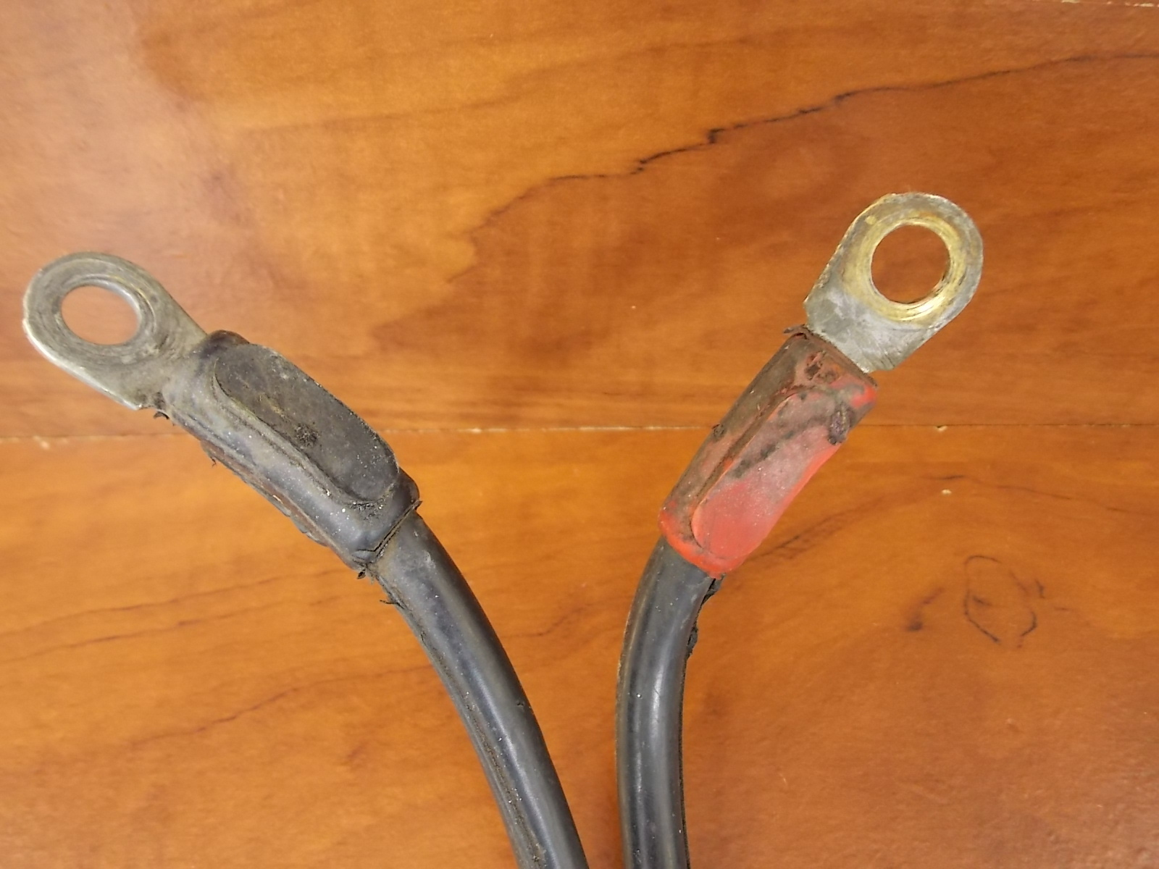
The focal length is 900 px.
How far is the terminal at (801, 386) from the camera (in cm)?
12.6
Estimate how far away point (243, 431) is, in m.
0.130
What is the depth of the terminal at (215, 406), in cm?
13.6
